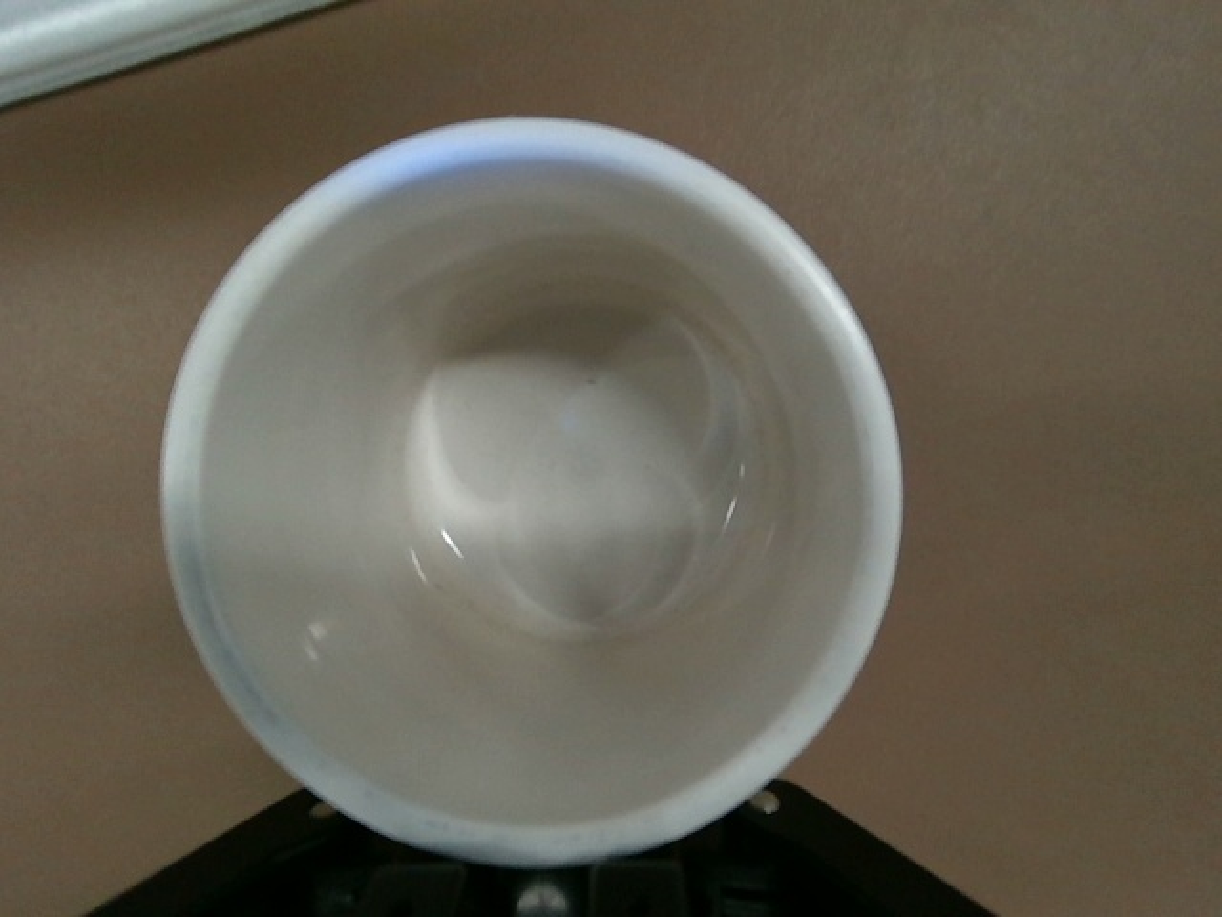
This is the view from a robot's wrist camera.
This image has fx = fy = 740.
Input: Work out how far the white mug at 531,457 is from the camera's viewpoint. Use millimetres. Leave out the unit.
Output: 173
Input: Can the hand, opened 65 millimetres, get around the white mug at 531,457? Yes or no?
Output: No.
